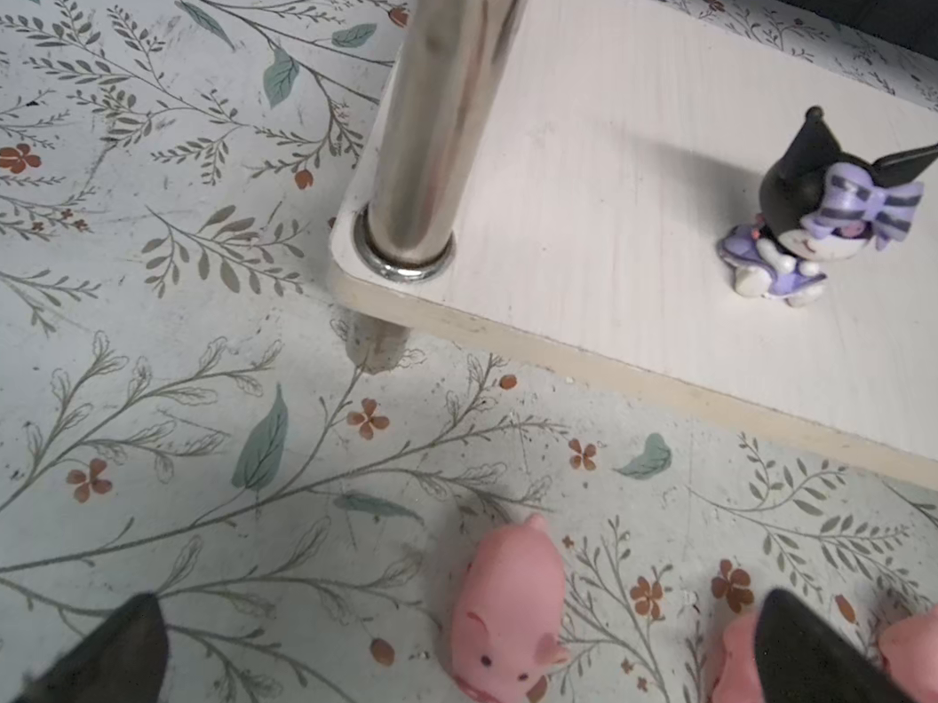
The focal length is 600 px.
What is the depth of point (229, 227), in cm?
24.2
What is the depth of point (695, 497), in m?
0.234
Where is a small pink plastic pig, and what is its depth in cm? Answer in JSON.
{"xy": [509, 608], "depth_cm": 17.2}
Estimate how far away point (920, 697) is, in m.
0.199
